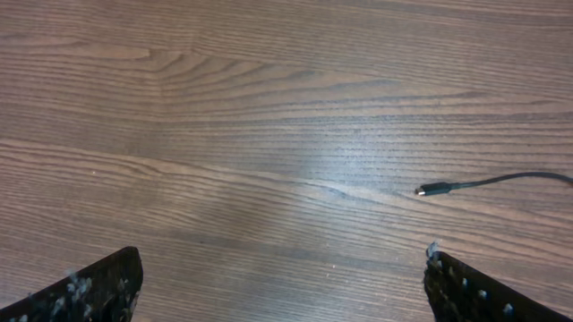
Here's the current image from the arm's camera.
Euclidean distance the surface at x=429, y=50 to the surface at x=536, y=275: 26 centimetres.
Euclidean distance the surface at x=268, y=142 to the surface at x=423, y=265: 20 centimetres.
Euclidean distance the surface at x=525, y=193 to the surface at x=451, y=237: 9 centimetres.
